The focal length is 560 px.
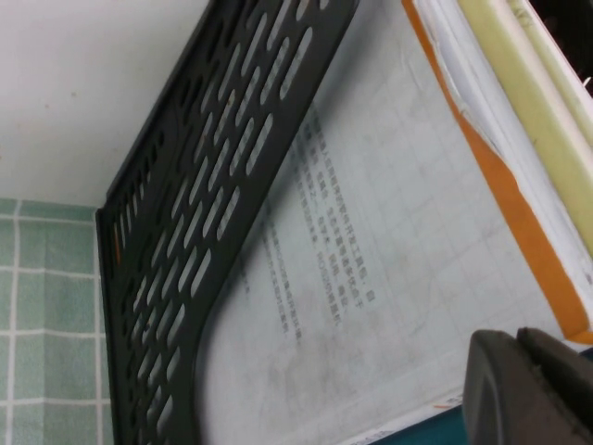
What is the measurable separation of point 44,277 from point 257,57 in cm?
21.6

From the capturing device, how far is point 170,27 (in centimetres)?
29.9

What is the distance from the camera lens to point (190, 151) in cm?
29.0

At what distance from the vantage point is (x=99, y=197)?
40.5cm

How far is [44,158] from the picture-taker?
1.173 ft

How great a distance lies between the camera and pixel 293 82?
8.42 inches

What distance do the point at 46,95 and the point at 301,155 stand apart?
0.185 meters

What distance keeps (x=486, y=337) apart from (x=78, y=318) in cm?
31.1

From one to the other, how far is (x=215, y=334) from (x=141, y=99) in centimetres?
16.1

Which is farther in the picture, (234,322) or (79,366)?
(79,366)

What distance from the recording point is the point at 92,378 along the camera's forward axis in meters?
0.345

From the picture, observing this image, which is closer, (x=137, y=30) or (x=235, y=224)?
(x=235, y=224)

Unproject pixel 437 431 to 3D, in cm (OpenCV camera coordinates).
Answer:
(3.6, 5.3, 14.9)

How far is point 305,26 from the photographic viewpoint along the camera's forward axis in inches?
8.35

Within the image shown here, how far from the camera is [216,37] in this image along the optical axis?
0.281 meters

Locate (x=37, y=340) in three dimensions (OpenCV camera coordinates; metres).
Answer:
(-0.156, 0.067, 0.340)

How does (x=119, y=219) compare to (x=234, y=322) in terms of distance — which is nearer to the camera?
(x=234, y=322)

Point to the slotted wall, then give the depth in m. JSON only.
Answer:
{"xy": [213, 213], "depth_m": 0.261}
